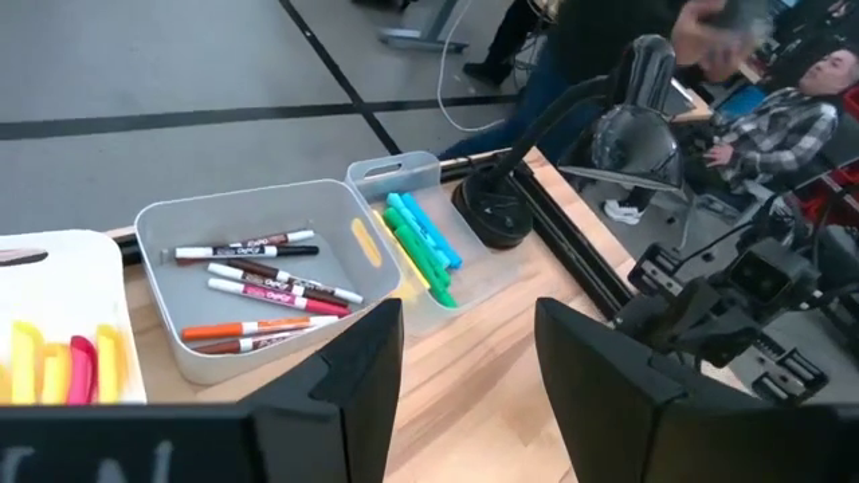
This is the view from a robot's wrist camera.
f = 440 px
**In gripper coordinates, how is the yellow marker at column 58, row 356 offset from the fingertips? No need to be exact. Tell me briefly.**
Go 0.28 meters to the left, 0.12 meters down and 0.17 meters forward.

